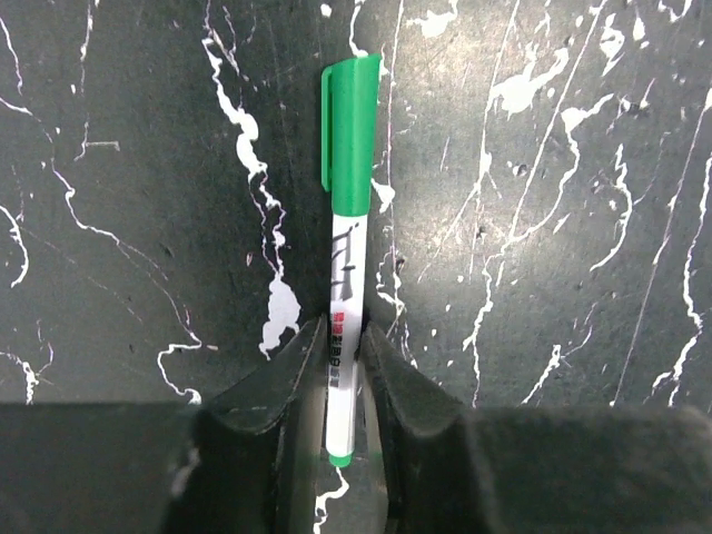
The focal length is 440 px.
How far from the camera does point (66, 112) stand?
0.119 metres

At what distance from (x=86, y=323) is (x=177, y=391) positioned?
0.129 ft

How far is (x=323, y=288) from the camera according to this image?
0.144m

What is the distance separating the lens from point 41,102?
11.8cm

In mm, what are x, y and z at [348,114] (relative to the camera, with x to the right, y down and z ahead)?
(0, -40, 111)

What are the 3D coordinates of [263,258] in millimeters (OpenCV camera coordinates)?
(-27, -4, 139)

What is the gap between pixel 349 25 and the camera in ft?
0.369

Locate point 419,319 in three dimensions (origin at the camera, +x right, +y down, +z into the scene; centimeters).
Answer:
(2.5, 1.7, 15.0)

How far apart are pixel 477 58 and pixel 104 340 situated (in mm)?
148

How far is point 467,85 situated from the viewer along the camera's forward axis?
0.391 ft

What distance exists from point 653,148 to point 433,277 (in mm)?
75

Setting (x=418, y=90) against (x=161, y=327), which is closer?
(x=418, y=90)

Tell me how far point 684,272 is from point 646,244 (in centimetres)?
1.9

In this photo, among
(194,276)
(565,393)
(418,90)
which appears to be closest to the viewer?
(418,90)

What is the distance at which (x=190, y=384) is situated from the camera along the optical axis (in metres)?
0.159

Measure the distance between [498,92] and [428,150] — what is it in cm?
2.4

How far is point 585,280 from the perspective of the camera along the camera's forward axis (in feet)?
0.477

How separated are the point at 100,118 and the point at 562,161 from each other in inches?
5.24

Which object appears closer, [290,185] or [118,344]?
[290,185]

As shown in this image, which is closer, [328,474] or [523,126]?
[523,126]

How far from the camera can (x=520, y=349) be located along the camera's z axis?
156 mm

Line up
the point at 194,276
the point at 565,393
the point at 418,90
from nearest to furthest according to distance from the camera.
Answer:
the point at 418,90, the point at 194,276, the point at 565,393

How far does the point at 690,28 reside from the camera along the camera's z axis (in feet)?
0.377
